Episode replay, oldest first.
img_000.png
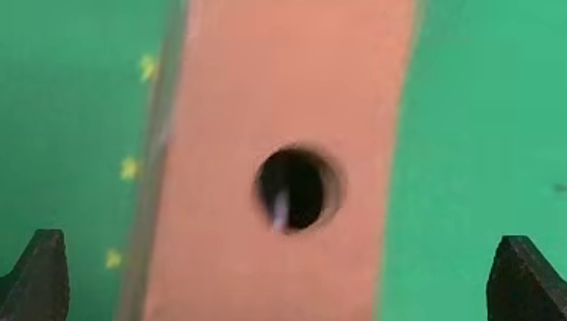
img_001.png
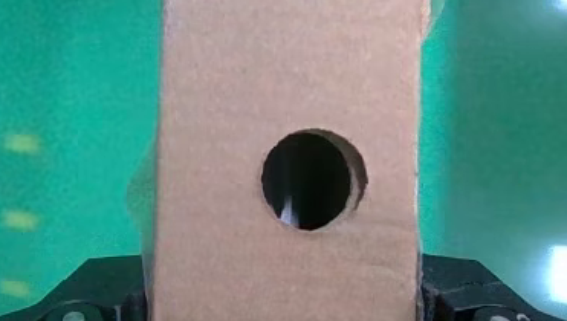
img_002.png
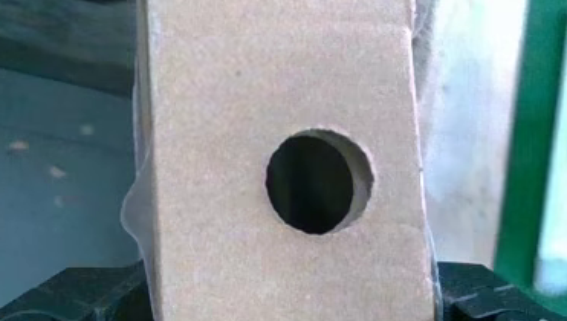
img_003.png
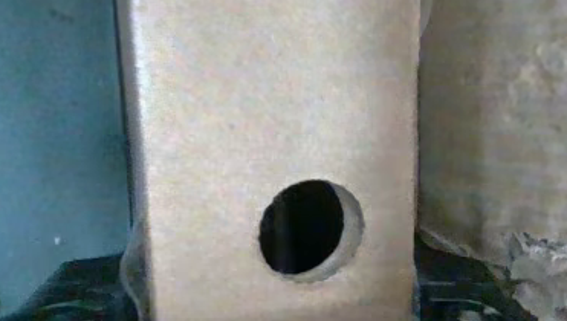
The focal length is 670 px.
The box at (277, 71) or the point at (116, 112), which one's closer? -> Pretty sure it's the box at (277, 71).
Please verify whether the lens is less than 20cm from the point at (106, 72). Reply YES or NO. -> NO
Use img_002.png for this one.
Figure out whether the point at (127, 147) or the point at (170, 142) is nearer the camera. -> It's the point at (170, 142).
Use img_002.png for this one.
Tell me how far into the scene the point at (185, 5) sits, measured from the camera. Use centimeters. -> Roughly 12.1cm.
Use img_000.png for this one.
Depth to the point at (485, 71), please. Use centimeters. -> Roughly 43.8cm from the viewpoint.
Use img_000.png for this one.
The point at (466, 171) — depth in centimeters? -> I'd say 42.6cm.
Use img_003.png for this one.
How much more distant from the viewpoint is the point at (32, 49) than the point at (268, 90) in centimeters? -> 14.0cm, approximately.
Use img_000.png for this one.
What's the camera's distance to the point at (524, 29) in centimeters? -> 44.6cm or so.
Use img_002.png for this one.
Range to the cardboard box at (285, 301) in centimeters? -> Looks like 11.7cm.
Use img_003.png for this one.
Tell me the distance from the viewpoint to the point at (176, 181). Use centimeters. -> Close to 11.3cm.
